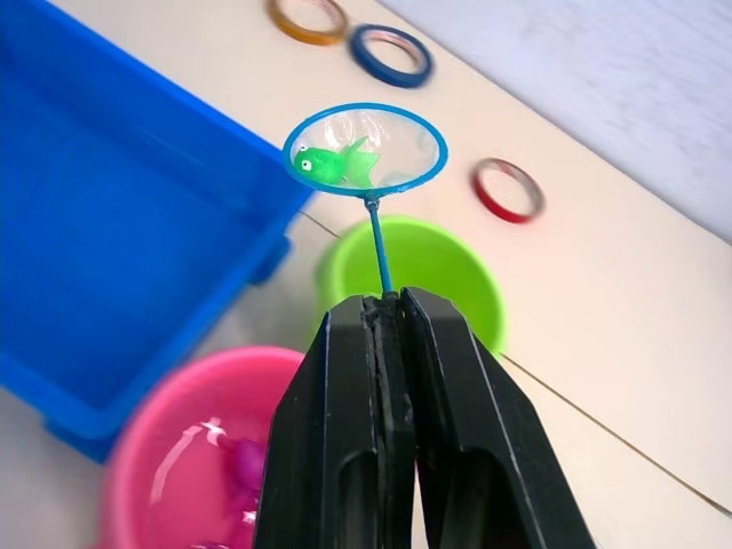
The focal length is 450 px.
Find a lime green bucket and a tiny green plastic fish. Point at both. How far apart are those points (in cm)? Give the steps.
Lime green bucket: pixel (428, 260), depth: about 30.0 cm
Tiny green plastic fish: pixel (326, 166), depth: about 19.6 cm
Difference in the image plane: about 7.0 cm
Depth difference = 30.0 - 19.6 = 10.4 cm
Distance = sqrt(difference in the image plane^2 + depth difference^2) = sqrt(7.0^2 + 10.4^2) = 12.5 cm
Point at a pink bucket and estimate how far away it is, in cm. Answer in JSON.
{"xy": [164, 502], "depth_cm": 21.8}
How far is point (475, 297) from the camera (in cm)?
29.4
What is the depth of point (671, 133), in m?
0.538
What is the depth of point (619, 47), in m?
0.501
